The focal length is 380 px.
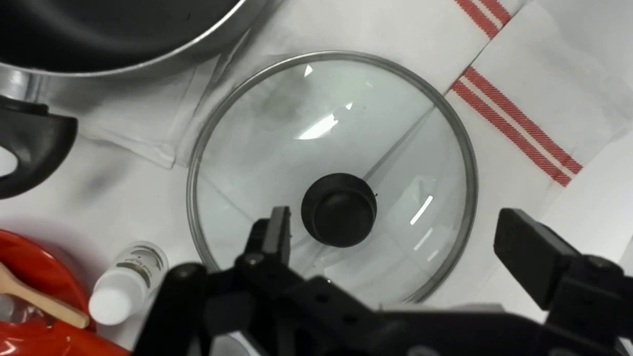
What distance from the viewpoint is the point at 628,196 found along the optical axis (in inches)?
13.86

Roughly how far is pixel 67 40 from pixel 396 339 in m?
0.317

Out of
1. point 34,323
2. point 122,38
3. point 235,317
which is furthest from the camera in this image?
point 34,323

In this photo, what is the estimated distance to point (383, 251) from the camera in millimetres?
344

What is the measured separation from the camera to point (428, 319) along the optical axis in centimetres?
9.4

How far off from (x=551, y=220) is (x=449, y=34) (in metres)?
0.198

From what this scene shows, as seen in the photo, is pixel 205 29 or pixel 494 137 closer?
pixel 205 29

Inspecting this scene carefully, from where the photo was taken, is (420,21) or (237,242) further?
(237,242)

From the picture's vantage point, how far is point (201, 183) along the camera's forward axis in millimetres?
327

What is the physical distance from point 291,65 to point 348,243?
15.0cm

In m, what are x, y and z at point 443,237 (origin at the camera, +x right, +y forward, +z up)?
(0.117, 0.346, -0.055)

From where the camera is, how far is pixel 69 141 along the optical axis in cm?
23.0

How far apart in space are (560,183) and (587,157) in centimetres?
3.3

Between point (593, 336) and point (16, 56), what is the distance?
295 millimetres

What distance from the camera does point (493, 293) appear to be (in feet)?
1.200

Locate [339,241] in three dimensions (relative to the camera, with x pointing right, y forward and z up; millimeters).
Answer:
(18, 285, -48)

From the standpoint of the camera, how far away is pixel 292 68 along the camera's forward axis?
1.016ft

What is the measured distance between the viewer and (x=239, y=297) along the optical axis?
0.111 m

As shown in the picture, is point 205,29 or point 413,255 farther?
point 413,255

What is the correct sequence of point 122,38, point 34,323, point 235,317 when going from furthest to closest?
point 34,323
point 122,38
point 235,317

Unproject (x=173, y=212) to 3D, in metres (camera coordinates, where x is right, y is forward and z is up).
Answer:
(-0.125, 0.333, -0.030)

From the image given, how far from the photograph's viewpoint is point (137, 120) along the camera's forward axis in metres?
0.309

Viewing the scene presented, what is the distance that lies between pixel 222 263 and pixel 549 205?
0.305m
